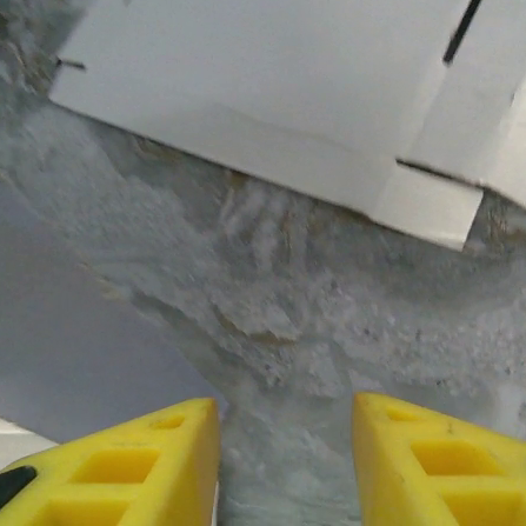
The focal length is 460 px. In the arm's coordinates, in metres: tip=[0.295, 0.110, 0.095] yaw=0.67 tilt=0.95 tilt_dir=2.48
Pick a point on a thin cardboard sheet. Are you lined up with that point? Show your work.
Thin cardboard sheet: at (387, 90)
Going straight down, the gripper lands at: (354, 441)
Offset right in the picture ≈ 0.030 m
Offset up in the picture ≈ 0.136 m
Picture right, in the arm's axes = (cos(yaw), sin(yaw)) = (cos(0.67), sin(0.67)) = (0.784, 0.621)
Picture up, in the arm's axes = (-sin(yaw), cos(yaw)) = (-0.621, 0.784)
Move = offset right · picture right + offset up · picture up = 0.030 · (0.784, 0.621) + 0.136 · (-0.621, 0.784) = (-0.061, 0.125) m
Target = tip + move = (0.295, 0.110) + (-0.061, 0.125) = (0.234, 0.235) m
Length of the move = √((-0.061)² + 0.125²) = 0.139 m
Lined up (within 0.02 m)? 0.139 ≥ 0.02, so no
